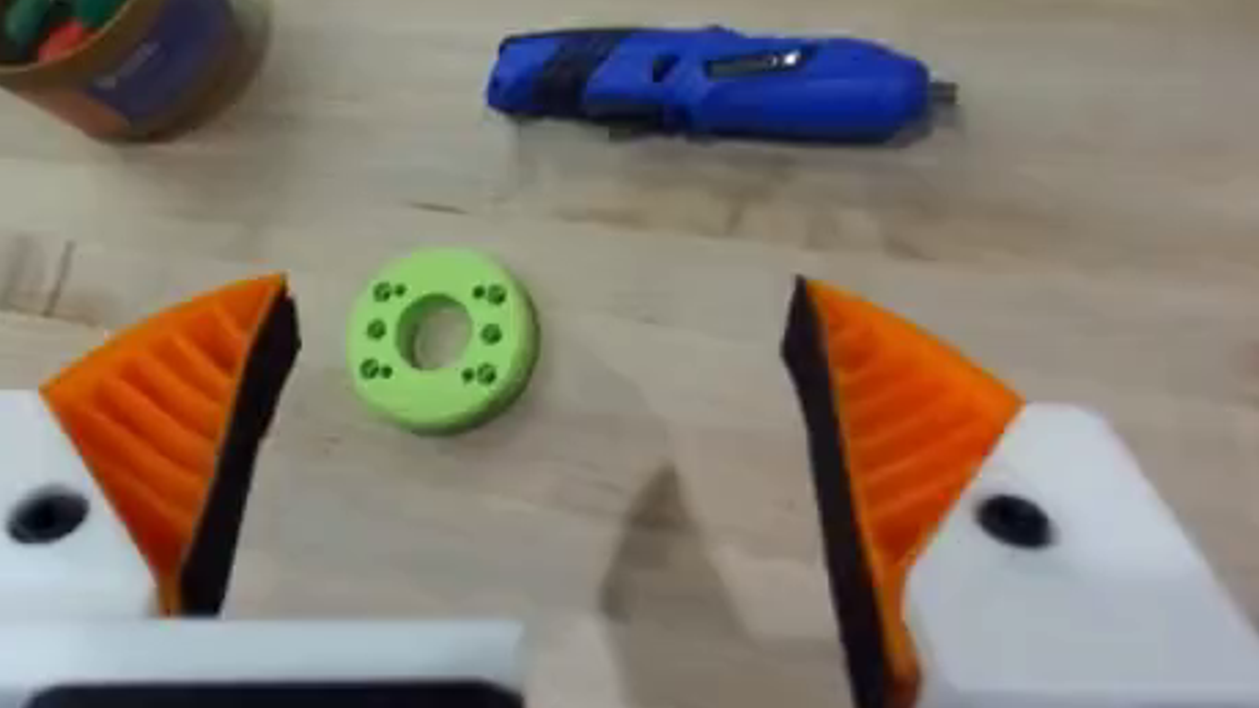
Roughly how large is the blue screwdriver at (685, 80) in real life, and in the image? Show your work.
True size ≈ 21.9 cm
Opposite edges: (492, 71), (955, 93)
Apparent size = √((955 − 492)² + (93 − 71)²) = 464 px
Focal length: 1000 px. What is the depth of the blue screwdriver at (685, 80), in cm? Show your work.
Depth = focal length × true size ÷ apparent size = 1000 × 21.9 ÷ 464 = 47.2 cm
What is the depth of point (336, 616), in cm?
45.3
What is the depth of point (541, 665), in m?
0.423
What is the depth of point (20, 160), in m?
0.605
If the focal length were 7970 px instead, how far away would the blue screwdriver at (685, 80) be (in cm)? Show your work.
Depth = focal length × true size ÷ apparent size = 7970 × 21.9 ÷ 464 = 376.2 cm
